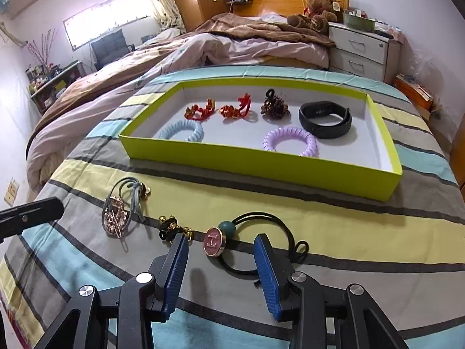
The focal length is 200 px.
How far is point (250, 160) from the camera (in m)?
0.154
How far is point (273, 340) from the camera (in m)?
0.089
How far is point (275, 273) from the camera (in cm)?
8.0
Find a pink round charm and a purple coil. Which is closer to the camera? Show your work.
Pink round charm: at (214, 240), depth ~ 12.9 cm
Purple coil: at (283, 133), depth ~ 19.1 cm
Comparison: 12.9 < 19.1
Closer: pink round charm
